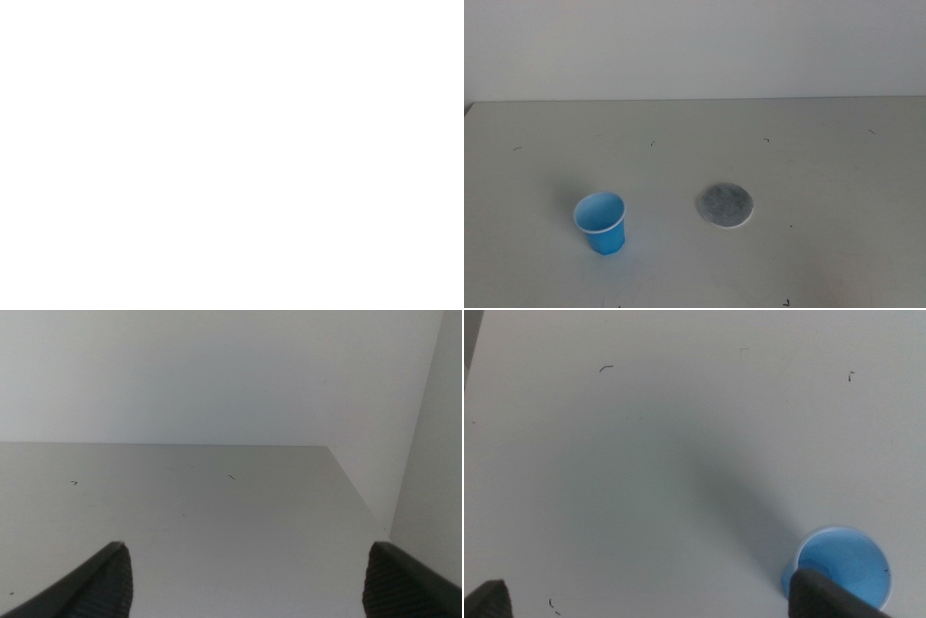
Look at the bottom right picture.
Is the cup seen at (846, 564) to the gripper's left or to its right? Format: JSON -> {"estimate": "right"}
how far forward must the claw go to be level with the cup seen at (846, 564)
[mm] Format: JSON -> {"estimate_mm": 212}
